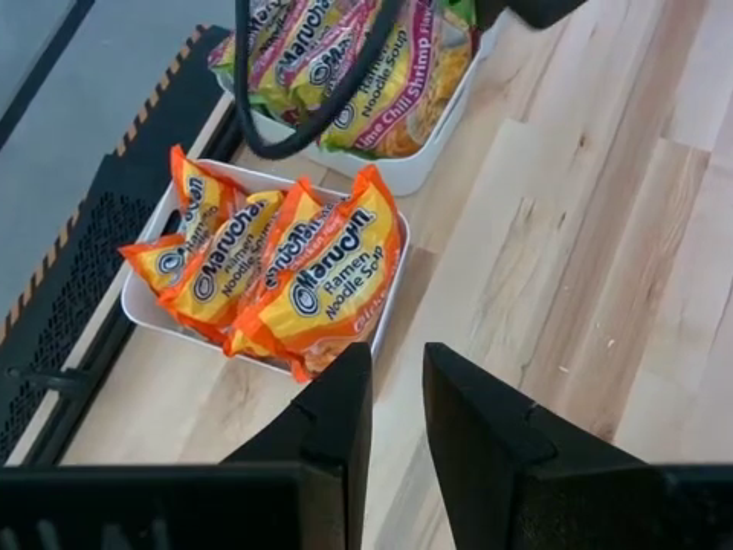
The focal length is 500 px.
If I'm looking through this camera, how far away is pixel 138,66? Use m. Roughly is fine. roughly 1.56 metres
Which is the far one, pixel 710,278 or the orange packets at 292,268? pixel 710,278
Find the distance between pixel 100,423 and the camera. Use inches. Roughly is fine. roughly 17 inches
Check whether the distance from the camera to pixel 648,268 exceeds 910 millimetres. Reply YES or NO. NO
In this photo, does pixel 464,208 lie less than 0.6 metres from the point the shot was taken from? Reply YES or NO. YES
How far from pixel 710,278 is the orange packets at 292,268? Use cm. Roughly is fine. roughly 34 centimetres
